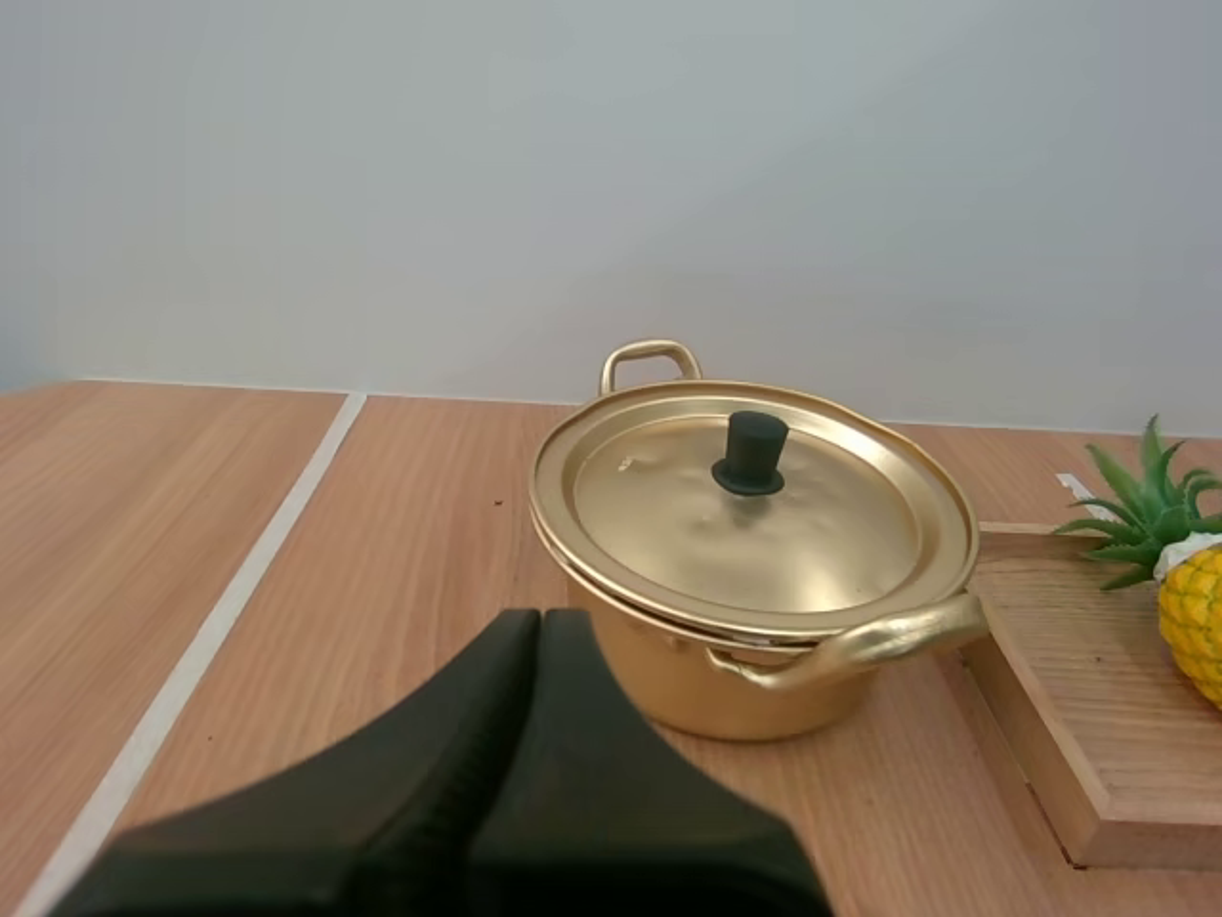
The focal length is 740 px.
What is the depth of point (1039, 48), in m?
0.385
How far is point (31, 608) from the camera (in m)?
0.307
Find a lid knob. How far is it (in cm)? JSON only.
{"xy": [757, 434], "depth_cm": 27.0}
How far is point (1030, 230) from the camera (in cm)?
43.8
